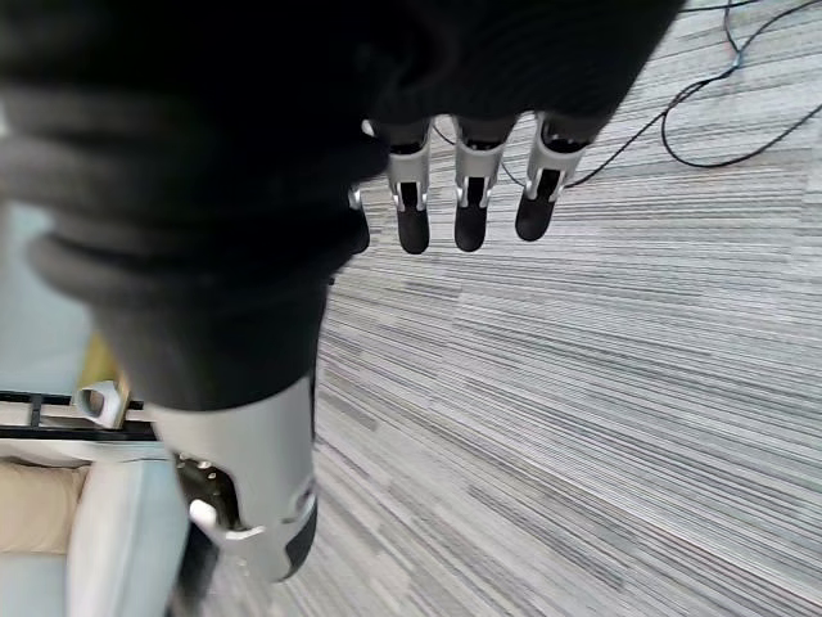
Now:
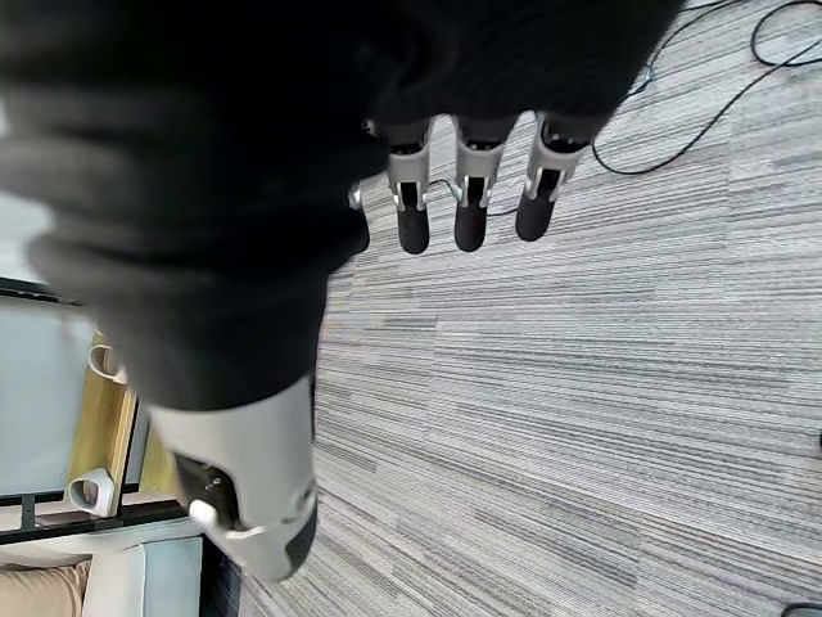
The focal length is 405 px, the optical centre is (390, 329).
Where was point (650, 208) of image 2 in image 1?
[713, 207]
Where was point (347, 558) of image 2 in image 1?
[335, 508]
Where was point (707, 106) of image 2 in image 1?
[795, 104]
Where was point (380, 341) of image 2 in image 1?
[399, 303]
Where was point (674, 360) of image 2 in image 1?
[708, 373]
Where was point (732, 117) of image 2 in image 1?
[820, 122]
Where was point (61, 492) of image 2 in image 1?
[68, 398]
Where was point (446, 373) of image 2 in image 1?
[461, 346]
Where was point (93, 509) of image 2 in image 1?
[97, 419]
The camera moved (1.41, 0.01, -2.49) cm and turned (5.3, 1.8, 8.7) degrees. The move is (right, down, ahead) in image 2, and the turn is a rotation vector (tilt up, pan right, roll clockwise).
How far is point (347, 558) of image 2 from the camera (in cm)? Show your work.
In image 1: (335, 508)
Lens distortion: small
Corrected for the turn = (335, 508) rotated by (-5.3, -1.8, -8.7) degrees = (351, 563)
Parallax in y = 563 − 558 = 5 px, too small to triangulate
Estimated depth ≈ 104.8 cm
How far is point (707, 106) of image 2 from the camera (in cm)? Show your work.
In image 1: (795, 104)
Lens distortion: too large to triangulate
Estimated depth ≈ 60.2 cm
